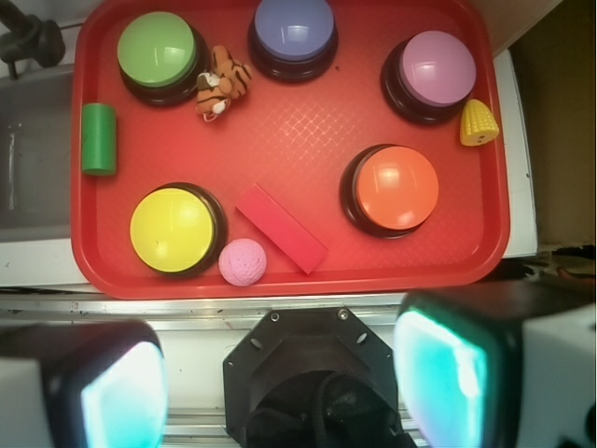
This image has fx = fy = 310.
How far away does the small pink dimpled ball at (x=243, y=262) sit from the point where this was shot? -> roughly 0.260 metres
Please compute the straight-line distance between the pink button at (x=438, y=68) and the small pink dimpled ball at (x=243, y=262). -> roughly 0.240 metres
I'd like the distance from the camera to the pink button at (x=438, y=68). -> roughly 0.260 metres
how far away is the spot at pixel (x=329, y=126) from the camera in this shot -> roughly 0.292 metres
